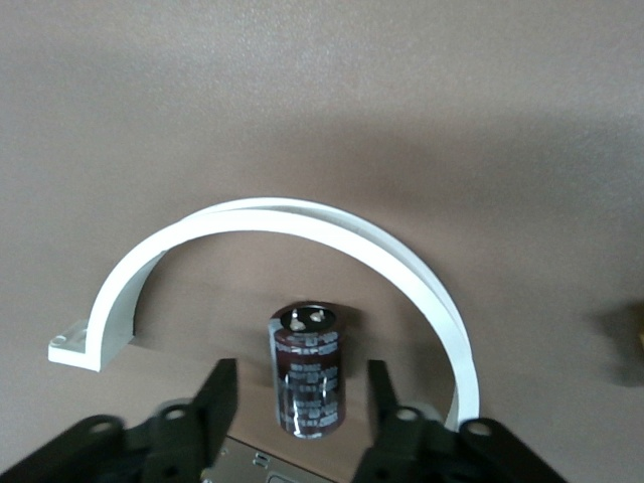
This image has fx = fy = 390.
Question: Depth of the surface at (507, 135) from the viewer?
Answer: 13.1 centimetres.

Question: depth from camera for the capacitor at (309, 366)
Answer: 14.2 centimetres.

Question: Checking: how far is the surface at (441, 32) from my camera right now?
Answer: 12.3 centimetres.

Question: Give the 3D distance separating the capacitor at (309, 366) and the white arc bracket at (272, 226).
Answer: 5.3 centimetres.

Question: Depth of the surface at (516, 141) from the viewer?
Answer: 13.1 centimetres.

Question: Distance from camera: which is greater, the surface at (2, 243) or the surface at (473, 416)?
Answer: The surface at (2, 243).

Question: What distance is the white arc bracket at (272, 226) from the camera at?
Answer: 13.1 centimetres.

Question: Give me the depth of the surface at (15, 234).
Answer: 17.8 centimetres.

